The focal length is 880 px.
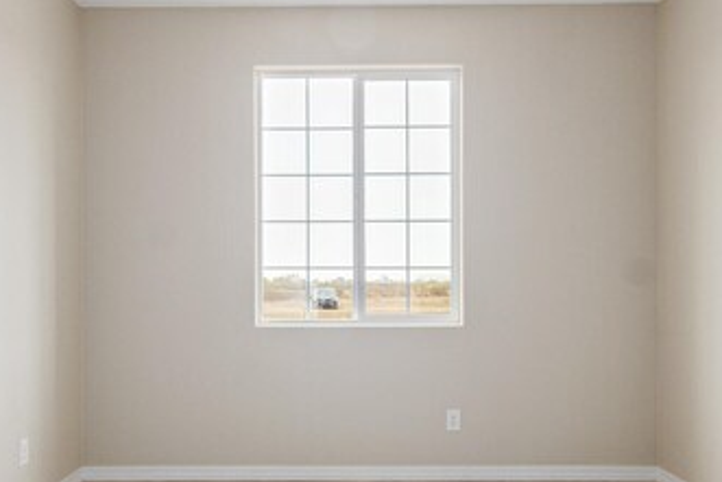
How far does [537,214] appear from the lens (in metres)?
5.08

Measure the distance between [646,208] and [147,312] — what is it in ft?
9.57

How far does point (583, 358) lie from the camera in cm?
505

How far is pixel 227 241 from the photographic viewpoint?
504 centimetres

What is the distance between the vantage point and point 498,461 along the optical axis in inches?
198

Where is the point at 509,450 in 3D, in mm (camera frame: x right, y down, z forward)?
(849, 1203, 5026)

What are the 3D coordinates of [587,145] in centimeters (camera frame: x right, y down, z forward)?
(129, -54, 510)

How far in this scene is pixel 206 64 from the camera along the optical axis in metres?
5.09

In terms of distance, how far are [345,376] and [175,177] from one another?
4.91 ft

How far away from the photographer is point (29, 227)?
4.22m

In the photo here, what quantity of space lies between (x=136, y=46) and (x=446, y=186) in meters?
1.95

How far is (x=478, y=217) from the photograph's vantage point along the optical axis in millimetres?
5071

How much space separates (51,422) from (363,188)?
2155 millimetres

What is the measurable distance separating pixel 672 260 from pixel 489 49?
1.57 meters

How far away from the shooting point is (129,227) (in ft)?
16.5

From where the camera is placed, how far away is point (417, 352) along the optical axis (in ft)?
16.6

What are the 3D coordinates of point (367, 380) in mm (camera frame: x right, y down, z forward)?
(36, 803, 5032)

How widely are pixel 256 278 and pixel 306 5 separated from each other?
5.15ft
